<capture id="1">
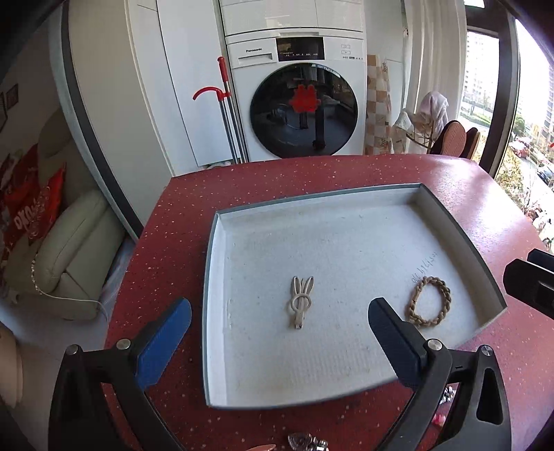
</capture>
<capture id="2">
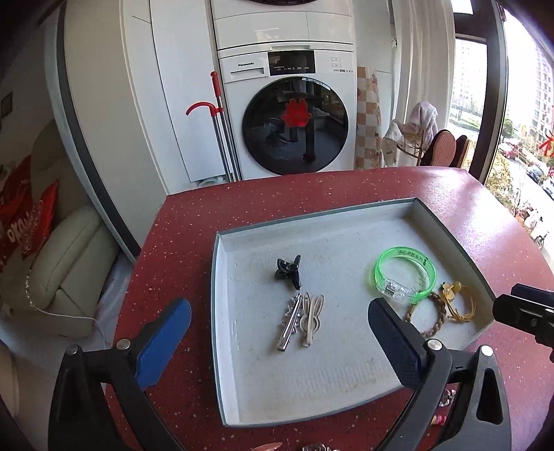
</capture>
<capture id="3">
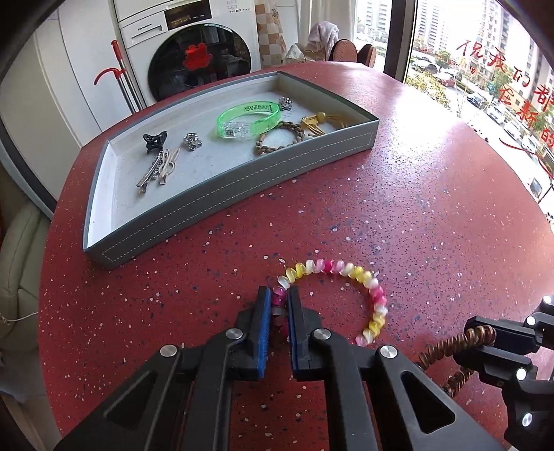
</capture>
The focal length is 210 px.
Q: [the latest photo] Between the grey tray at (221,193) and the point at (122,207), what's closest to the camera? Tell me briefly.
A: Should be the grey tray at (221,193).
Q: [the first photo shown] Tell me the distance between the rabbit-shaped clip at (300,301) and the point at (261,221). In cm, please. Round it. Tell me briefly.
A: Somewhere around 12 cm.
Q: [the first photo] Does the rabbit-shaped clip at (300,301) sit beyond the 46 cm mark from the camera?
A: No.
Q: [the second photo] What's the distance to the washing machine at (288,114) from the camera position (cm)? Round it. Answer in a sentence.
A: The depth is 82 cm.
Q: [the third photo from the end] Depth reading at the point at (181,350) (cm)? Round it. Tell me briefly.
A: About 17 cm from the camera.
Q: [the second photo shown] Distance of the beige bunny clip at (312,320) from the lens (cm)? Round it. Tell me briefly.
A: Roughly 19 cm from the viewpoint.
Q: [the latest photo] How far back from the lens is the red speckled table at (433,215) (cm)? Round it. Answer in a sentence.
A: I'd say 16 cm.
